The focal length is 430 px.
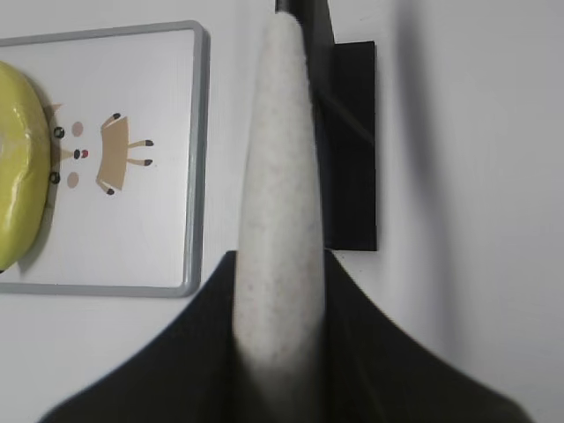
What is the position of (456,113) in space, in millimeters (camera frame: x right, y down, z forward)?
(121, -57, 305)

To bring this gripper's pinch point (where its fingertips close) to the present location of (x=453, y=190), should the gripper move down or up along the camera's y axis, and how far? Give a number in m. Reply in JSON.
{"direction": "up", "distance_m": 0.028}

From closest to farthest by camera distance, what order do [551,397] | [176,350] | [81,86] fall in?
[176,350] < [551,397] < [81,86]

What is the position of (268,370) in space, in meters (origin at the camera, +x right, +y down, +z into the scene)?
(-0.003, 0.031, 0.076)

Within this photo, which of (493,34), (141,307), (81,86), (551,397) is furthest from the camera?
(81,86)

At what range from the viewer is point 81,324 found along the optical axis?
341 mm

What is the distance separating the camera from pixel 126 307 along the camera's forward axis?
335 mm

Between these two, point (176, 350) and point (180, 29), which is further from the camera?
point (180, 29)

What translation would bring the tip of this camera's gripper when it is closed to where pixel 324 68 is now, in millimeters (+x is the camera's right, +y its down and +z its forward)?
(23, -94, 113)

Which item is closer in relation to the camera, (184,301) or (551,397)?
(551,397)

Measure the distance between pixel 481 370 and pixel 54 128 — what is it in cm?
37.0

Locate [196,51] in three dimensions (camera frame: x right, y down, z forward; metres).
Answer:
(-0.069, -0.115, 0.347)

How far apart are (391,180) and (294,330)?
243mm

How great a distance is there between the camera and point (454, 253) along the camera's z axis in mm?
292

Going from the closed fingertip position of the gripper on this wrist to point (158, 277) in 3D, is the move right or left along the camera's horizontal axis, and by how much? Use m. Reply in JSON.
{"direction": "left", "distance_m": 0.094}

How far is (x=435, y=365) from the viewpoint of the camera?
0.068 meters

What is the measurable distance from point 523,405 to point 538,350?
0.118 feet

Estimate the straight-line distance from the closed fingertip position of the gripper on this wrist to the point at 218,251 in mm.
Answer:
213

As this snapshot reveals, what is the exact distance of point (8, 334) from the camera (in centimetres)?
35.3

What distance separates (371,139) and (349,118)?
0.168ft

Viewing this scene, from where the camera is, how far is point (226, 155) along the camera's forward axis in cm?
33.8

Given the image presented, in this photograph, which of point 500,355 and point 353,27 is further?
point 353,27

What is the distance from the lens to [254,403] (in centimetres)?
7.6

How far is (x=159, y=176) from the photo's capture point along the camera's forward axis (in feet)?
1.113

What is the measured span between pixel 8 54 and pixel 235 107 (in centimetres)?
21.7

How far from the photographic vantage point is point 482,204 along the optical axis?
0.293 m

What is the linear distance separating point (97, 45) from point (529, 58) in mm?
333
